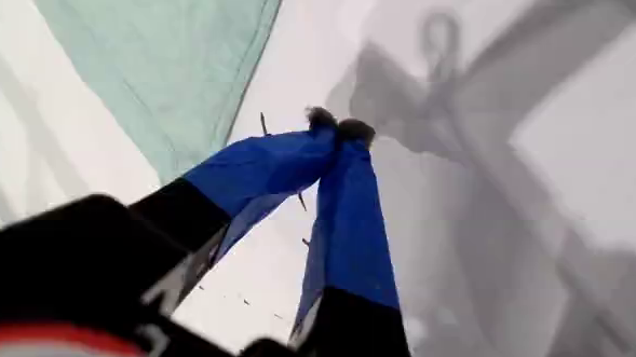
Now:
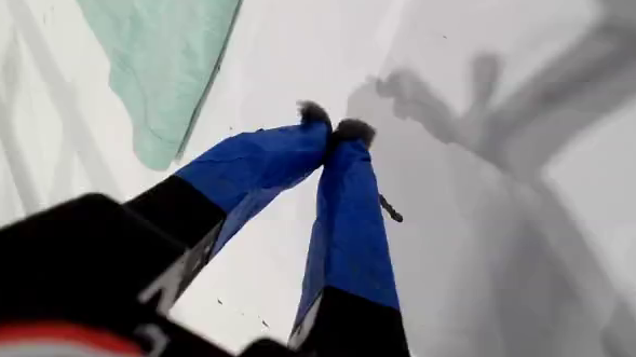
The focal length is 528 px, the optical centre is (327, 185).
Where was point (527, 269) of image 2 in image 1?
[480, 209]
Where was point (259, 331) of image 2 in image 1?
[241, 310]
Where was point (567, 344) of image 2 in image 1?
[525, 277]
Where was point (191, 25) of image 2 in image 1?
[137, 12]
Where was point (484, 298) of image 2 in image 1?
[444, 244]
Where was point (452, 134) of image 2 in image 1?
[397, 87]
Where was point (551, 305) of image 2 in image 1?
[506, 241]
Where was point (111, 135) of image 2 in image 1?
[75, 135]
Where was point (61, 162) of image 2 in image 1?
[30, 169]
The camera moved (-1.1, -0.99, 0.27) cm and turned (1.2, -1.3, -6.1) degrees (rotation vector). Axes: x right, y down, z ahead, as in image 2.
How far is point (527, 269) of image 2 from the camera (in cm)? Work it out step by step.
In image 1: (480, 209)
Lens distortion: small
With the camera's turn undone = (480, 209) rotated by (-1.2, 1.3, 6.1) degrees = (489, 237)
Parallax in x = 489 - 527 = -38 px
Pixels from centre = 489 - 327 = 162 px
Depth = (focal length · move right - pixels from centre · move ahead) / parallax = (528 · (-1.1) - 162 · 0.27) / (-38) = (-580.8 - 43.74) / (-38) = -624.54 / (-38) = 16.4 cm
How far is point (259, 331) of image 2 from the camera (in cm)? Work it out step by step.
In image 1: (241, 310)
Lens distortion: small
With the camera's turn undone = (241, 310) rotated by (-1.2, 1.3, 6.1) degrees = (239, 312)
Parallax in x = 239 - 259 = -20 px
Pixels from centre = 239 - 327 = -88 px
Depth = (focal length · move right - pixels from centre · move ahead) / parallax = (528 · (-1.1) - (-88) · 0.27) / (-20) = (-580.8 - (-23.76)) / (-20) = -557.04 / (-20) = 27.9 cm
